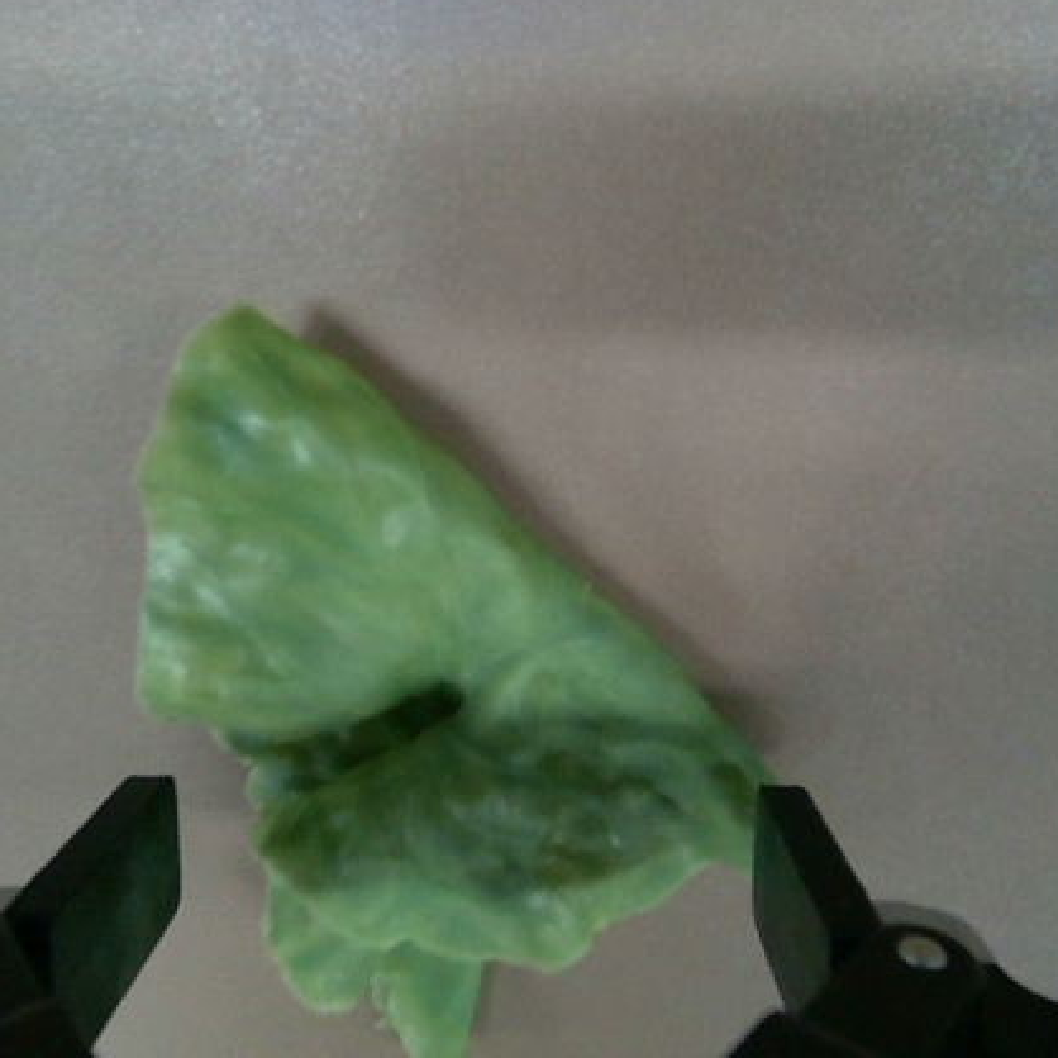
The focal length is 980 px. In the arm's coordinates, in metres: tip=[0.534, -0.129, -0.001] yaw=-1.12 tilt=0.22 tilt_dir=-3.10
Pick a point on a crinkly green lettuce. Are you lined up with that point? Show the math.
Crinkly green lettuce: at (421, 704)
Where the gripper would land: (467, 832)
Gap right in the image: about -0.005 m
Gap up in the image: about 0.029 m
Image right, in the arm's axes = (cos(yaw), sin(yaw)) = (cos(-1.12), sin(-1.12)) = (0.436, -0.900)
Image up, in the arm's axes = (-sin(yaw), cos(yaw)) = (0.900, 0.436)
Move = gap right * image right + gap up * image up = -0.005 * (0.436, -0.900) + 0.029 * (0.900, 0.436) = (0.024, 0.017) m
New position = tip + move = (0.534, -0.129) + (0.024, 0.017) = (0.558, -0.112) m
Length of the move = sqrt(0.024^2 + 0.017^2) = 0.029 m
Lined up (within 0.02 m)? 0.029 >= 0.02, so no
